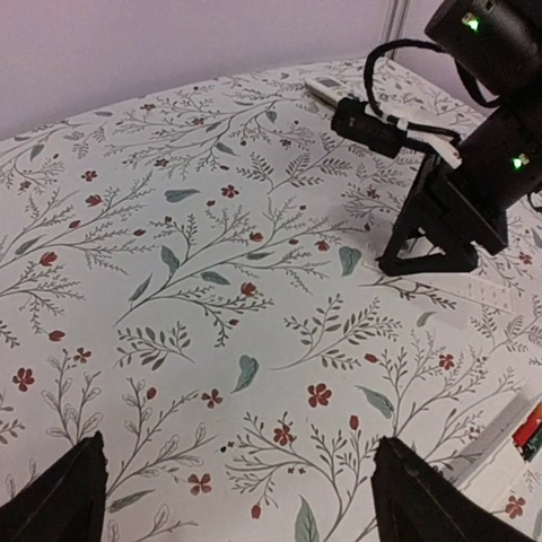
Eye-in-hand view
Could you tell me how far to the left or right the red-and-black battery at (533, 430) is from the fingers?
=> Should be 20.2 cm right.
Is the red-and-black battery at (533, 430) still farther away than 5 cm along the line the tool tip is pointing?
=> Yes
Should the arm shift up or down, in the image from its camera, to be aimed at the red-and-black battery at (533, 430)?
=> Head down to aim at the red-and-black battery at (533, 430).
